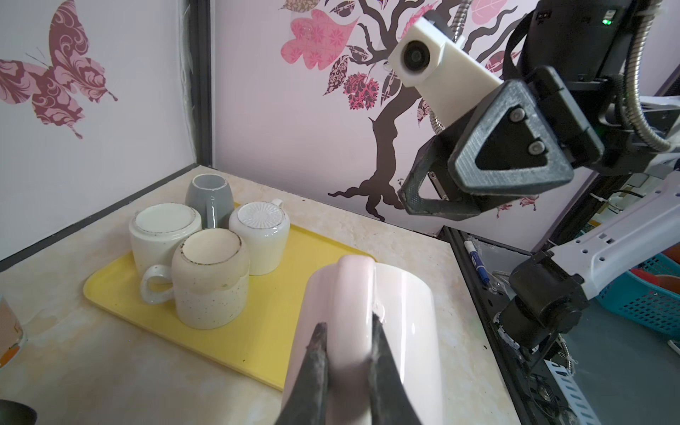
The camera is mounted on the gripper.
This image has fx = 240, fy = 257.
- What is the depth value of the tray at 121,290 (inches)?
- Looks like 12.5in.
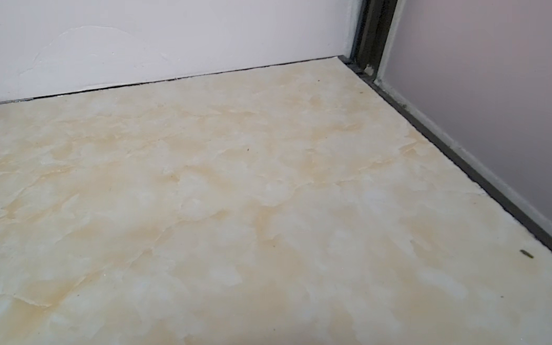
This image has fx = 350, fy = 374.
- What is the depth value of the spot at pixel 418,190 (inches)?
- Looks like 11.9in.
